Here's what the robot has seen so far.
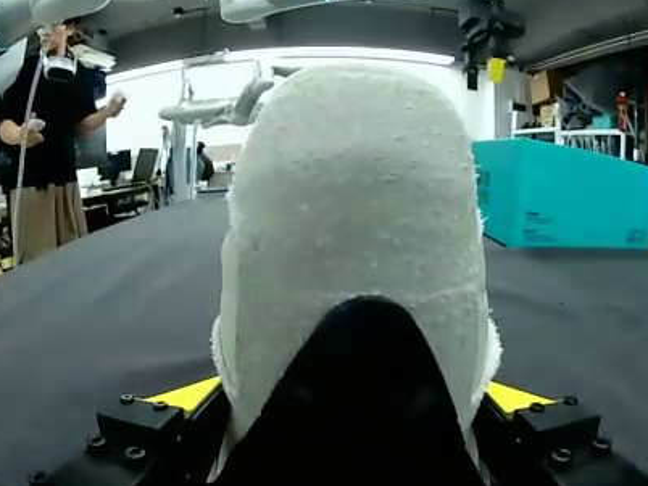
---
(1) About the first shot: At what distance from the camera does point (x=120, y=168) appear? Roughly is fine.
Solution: Roughly 451 cm
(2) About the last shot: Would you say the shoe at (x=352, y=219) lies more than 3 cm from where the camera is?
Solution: Yes
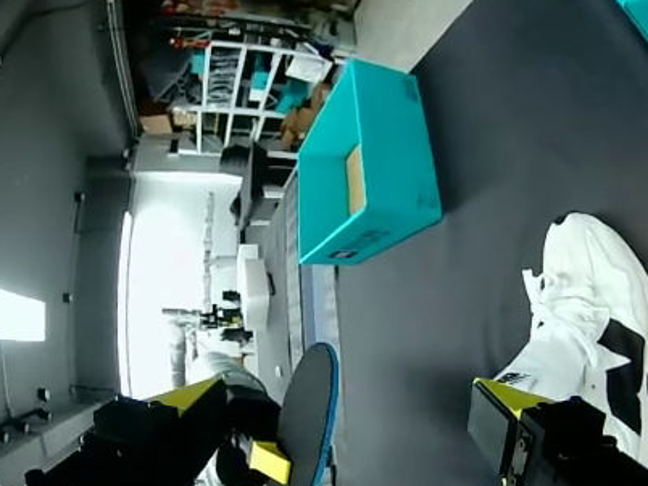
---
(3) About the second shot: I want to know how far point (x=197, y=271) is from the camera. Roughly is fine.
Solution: Roughly 450 cm
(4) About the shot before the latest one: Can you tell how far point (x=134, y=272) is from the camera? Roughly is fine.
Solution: Roughly 30 cm
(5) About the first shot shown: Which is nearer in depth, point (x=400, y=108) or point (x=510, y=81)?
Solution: Point (x=400, y=108)
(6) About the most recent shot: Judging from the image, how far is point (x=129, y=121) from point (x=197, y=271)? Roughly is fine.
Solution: Roughly 258 cm
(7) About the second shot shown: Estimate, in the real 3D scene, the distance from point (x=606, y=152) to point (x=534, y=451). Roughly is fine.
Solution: Roughly 33 cm
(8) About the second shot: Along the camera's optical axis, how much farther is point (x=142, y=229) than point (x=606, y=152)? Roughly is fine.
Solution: Roughly 423 cm
